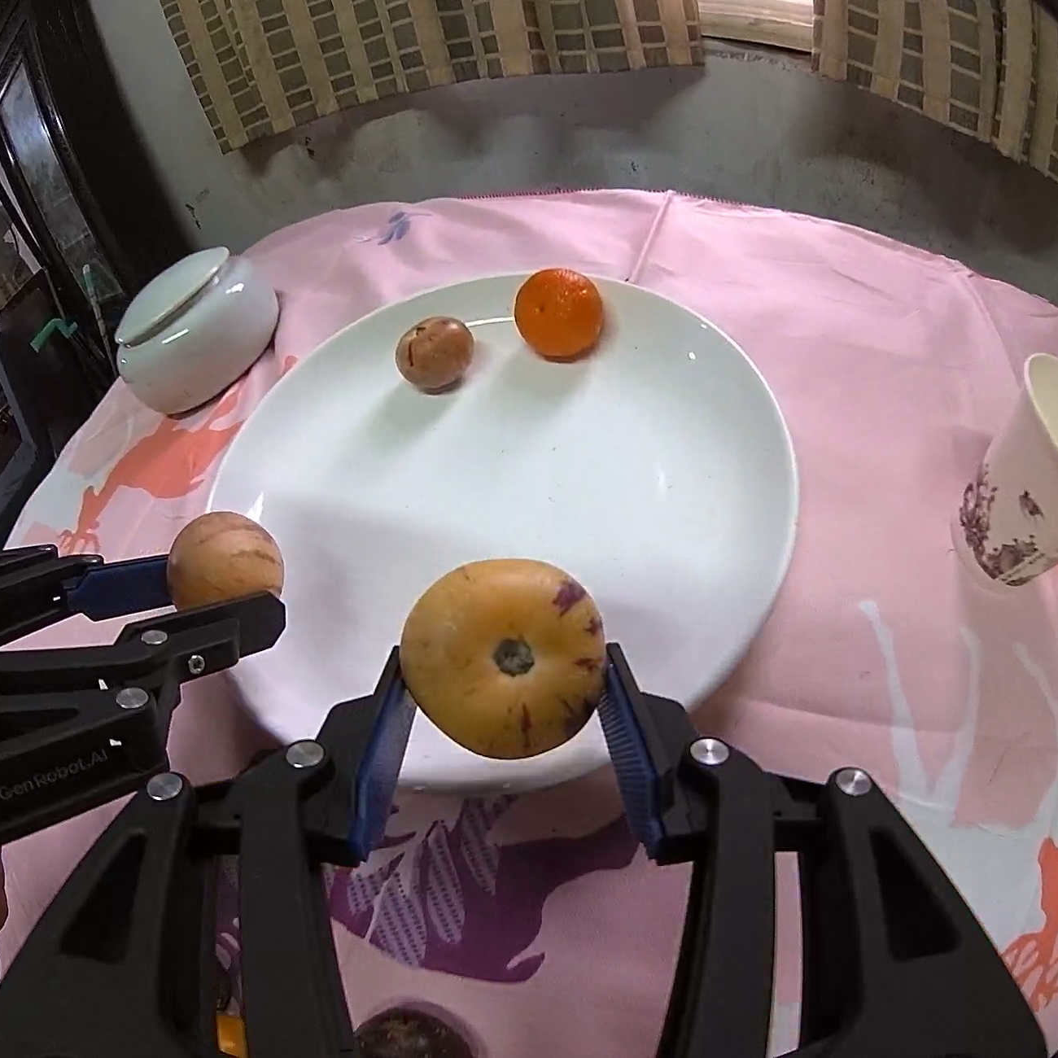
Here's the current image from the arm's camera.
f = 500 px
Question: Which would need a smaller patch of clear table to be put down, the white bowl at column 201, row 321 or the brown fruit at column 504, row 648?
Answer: The brown fruit.

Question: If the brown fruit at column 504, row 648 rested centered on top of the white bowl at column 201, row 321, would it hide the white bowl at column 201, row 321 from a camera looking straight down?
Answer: No.

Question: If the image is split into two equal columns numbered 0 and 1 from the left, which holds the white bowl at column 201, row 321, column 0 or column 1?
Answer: Column 0.

